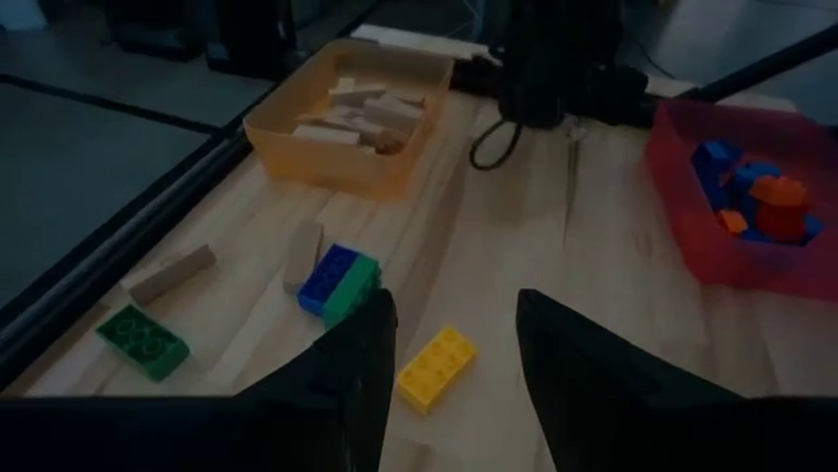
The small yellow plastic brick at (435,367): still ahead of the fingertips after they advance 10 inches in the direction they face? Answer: no
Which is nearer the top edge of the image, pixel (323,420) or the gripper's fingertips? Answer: The gripper's fingertips are nearer the top of the image than pixel (323,420).
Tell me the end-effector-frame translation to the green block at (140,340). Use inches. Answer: It's 9 inches left, 5 inches down and 7 inches forward in the gripper's frame.
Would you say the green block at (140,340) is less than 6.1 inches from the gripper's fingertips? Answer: no
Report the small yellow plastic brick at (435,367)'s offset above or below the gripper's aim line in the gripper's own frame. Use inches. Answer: Looks like 6 inches down.
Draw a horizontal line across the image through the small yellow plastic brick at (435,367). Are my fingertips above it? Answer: Yes.
